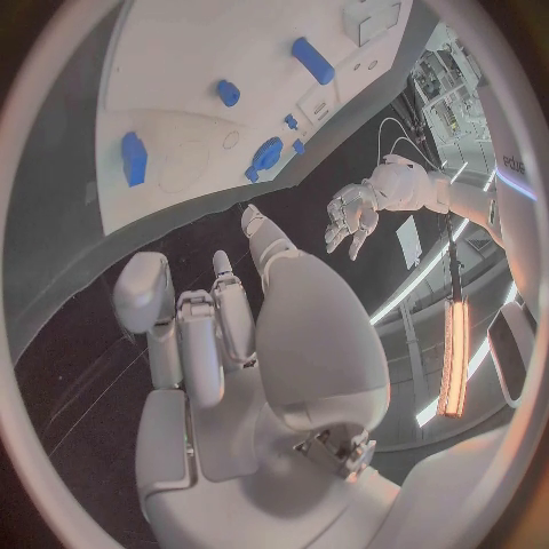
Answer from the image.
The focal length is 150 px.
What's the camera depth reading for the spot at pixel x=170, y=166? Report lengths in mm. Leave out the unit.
121
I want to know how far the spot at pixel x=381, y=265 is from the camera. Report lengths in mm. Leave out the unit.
1022
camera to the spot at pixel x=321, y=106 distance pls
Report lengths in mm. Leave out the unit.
195
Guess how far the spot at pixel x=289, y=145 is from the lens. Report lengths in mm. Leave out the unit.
286
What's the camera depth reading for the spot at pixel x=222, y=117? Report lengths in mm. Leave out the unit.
105
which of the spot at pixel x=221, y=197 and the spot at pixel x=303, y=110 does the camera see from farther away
spot at pixel x=221, y=197
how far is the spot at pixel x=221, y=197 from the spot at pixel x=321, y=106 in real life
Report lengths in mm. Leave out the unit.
230
